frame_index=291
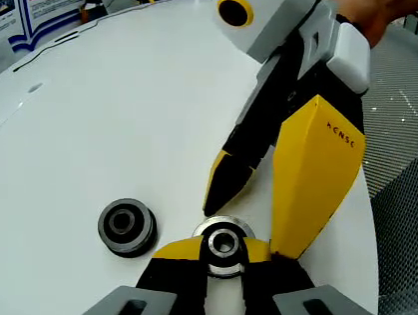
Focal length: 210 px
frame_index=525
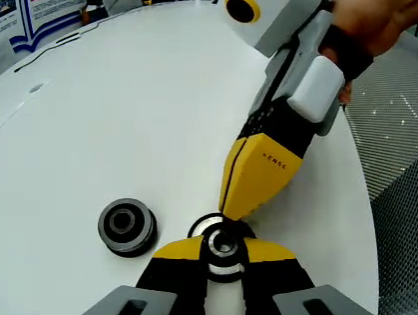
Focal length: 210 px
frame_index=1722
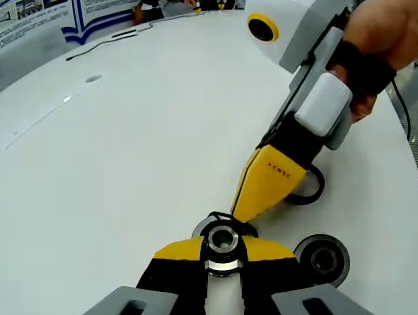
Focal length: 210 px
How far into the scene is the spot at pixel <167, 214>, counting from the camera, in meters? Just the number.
0.163
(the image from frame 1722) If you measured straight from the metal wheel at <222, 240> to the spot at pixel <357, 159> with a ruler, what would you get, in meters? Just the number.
0.171
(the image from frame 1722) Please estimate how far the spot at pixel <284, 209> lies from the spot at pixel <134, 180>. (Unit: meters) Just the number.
0.136
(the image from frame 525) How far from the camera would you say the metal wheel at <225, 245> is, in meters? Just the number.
0.126
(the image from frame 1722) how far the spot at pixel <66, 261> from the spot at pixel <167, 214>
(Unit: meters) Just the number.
0.099
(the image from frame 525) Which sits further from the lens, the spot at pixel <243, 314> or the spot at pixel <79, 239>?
spot at pixel <79, 239>
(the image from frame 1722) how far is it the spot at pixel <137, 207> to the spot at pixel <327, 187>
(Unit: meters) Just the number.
0.168
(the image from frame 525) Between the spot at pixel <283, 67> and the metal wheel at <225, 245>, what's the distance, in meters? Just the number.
0.125
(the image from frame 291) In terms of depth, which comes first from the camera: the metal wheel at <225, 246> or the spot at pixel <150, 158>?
metal wheel at <225, 246>
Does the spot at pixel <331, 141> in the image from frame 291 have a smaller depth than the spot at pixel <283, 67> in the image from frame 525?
Yes
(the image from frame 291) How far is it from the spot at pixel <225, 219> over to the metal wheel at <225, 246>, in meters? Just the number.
0.018
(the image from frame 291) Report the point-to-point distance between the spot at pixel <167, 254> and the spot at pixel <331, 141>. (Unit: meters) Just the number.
0.089
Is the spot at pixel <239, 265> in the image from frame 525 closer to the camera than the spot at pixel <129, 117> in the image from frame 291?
Yes
